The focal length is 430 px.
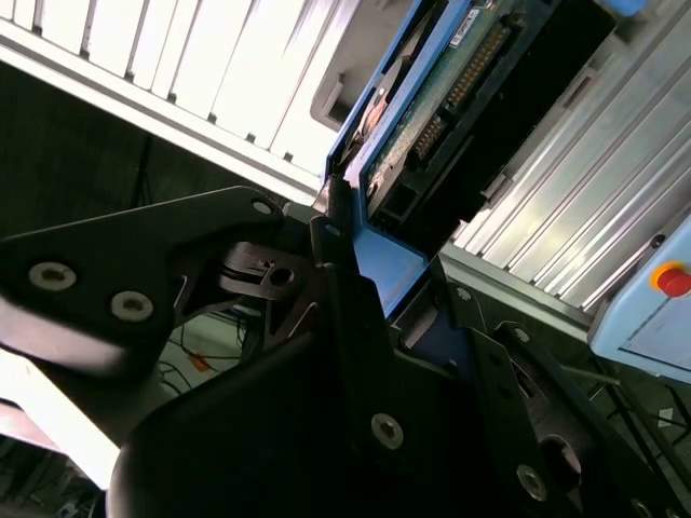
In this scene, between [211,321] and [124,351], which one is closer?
[124,351]

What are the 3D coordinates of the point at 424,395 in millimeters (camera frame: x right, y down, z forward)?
(16, 28, 86)

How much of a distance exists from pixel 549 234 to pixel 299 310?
1.427 ft

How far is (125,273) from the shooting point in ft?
0.248

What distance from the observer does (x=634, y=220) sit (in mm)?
460

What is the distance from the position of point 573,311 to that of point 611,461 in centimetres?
48.7

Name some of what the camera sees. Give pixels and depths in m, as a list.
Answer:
- disk (454, 86): 0.119 m

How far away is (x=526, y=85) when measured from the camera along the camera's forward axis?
0.372 feet

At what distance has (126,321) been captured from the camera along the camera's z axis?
68 millimetres

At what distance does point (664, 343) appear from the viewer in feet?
1.651

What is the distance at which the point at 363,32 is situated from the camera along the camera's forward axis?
359 millimetres

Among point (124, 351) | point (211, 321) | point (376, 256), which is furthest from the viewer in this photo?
point (211, 321)

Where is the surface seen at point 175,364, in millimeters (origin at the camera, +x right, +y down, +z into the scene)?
(-591, 381, 1491)

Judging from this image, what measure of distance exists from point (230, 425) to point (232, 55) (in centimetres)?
38.1

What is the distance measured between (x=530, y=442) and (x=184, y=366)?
62.03 inches

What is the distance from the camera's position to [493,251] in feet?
1.573

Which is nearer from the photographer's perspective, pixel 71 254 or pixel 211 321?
pixel 71 254

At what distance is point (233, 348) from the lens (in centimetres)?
144.7
